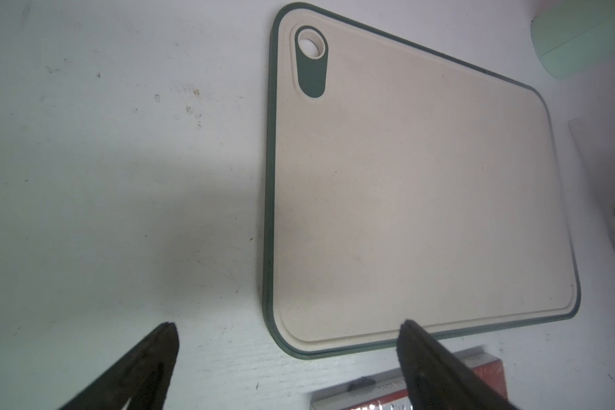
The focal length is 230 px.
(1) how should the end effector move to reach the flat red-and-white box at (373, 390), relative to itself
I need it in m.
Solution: right 0.065 m, then down 0.116 m, then forward 0.035 m
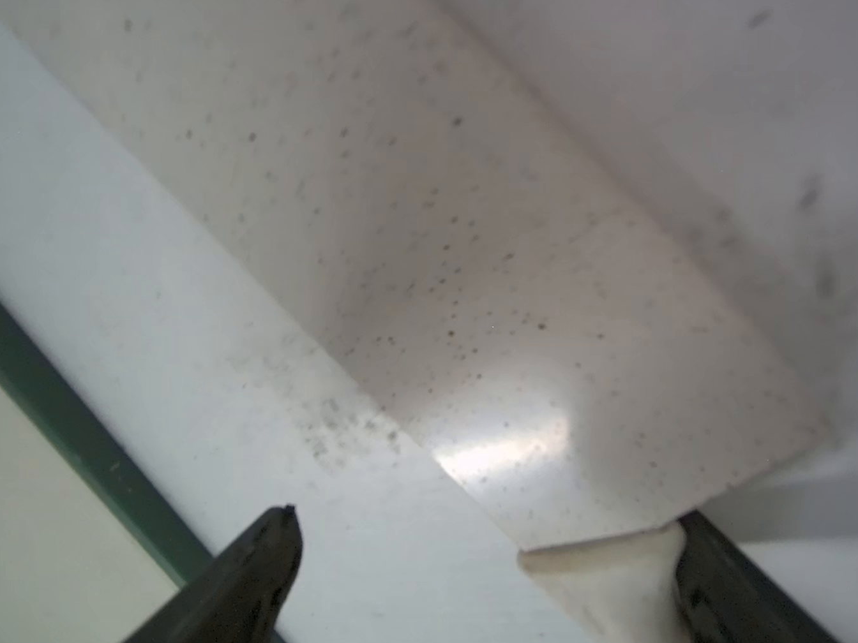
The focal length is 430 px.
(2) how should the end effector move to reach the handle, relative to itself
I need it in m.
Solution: right 0.028 m, then down 0.001 m, then back 0.010 m
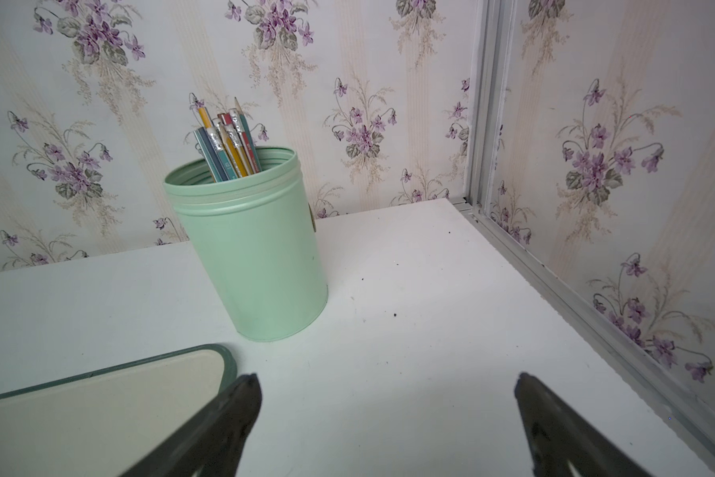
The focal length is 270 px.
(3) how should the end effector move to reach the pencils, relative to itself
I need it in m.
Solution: left 0.132 m, then up 0.052 m, then forward 0.178 m
